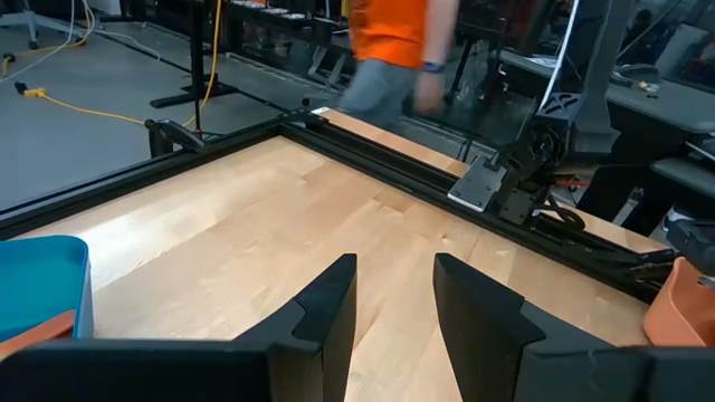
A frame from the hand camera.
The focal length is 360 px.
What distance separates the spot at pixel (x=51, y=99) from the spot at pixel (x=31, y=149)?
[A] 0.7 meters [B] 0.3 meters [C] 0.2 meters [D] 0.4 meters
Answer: A
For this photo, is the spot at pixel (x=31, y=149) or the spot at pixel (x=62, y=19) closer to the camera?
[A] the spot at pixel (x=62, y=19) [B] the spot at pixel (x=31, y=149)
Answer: B
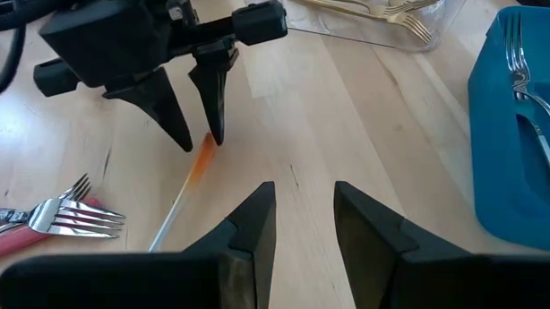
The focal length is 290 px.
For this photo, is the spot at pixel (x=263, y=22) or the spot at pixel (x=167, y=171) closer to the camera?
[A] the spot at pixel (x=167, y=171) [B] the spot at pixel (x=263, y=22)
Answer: B
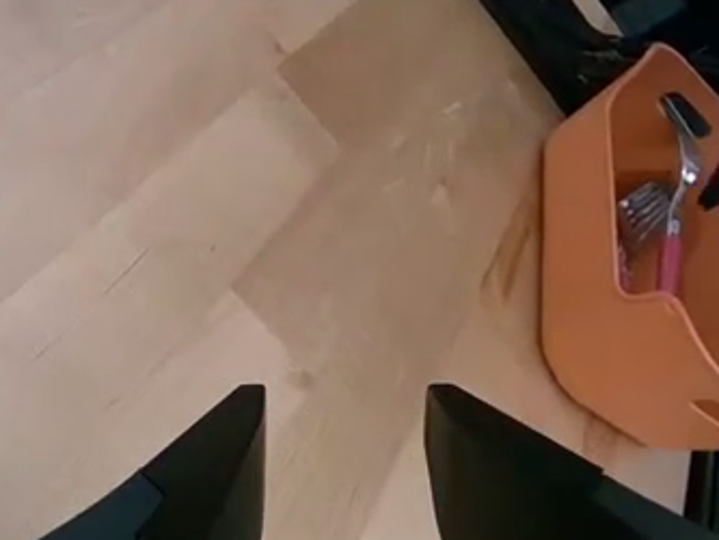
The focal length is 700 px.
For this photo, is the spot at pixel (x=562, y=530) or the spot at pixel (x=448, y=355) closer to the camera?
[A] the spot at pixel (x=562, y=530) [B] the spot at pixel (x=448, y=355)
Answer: A
